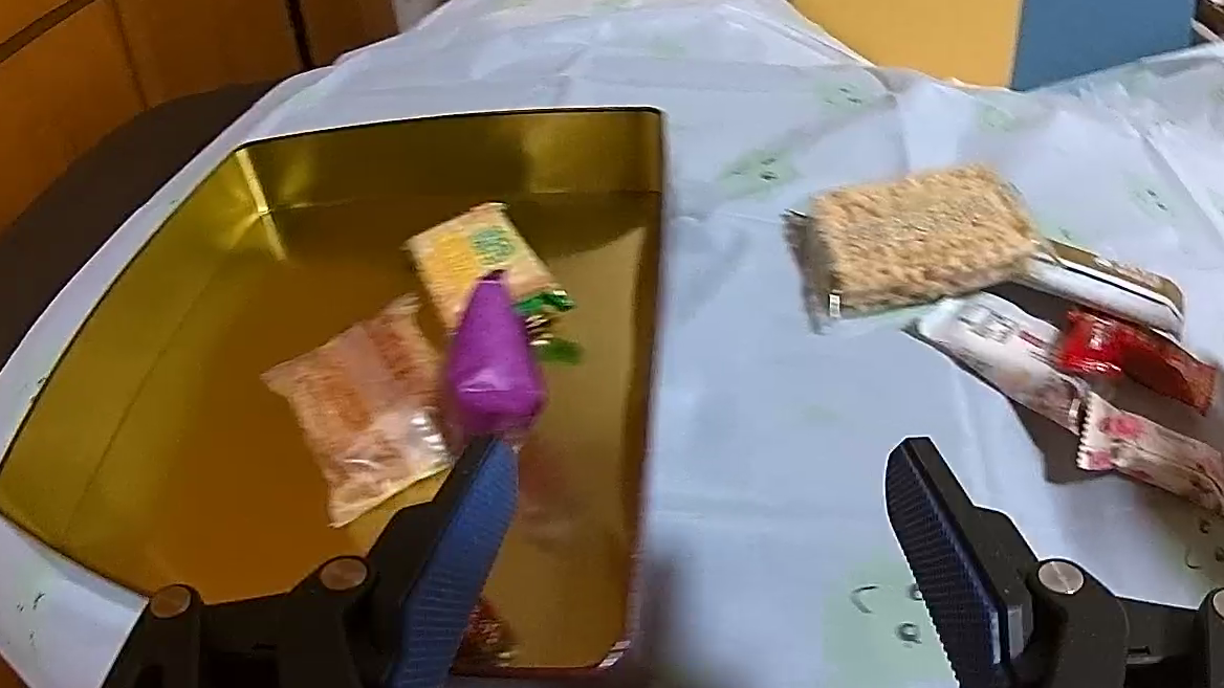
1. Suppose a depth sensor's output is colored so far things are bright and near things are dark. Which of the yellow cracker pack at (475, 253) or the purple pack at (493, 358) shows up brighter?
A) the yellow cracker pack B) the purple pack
A
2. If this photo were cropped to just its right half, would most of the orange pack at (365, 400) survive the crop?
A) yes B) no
B
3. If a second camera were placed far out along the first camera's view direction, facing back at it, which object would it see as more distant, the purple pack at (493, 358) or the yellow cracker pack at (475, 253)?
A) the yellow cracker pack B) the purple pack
B
